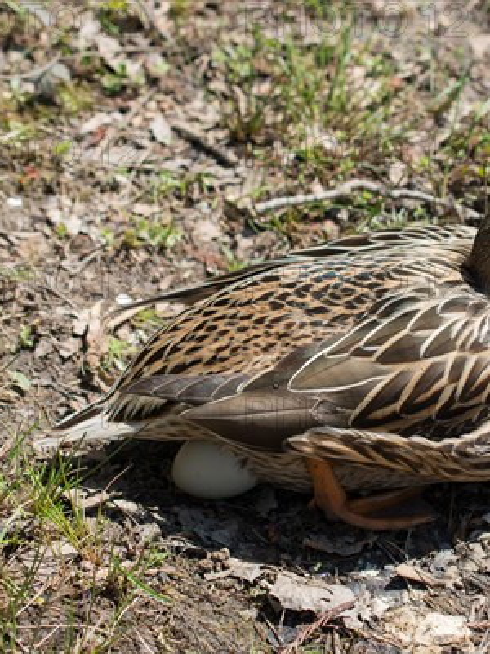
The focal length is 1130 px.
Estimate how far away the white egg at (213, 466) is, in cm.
455.9
